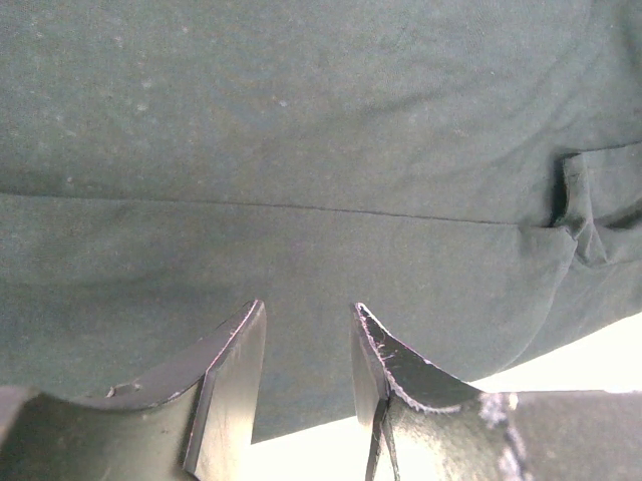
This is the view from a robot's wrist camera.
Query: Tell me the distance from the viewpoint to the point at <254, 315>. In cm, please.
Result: 12.3
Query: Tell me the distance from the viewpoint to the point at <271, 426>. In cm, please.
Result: 23.4
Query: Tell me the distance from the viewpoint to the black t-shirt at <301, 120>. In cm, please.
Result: 20.0
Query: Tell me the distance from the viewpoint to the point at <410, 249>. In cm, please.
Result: 25.6
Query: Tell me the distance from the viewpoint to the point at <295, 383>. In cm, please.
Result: 23.5
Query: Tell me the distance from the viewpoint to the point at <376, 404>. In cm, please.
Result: 7.2
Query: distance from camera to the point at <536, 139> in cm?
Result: 29.3
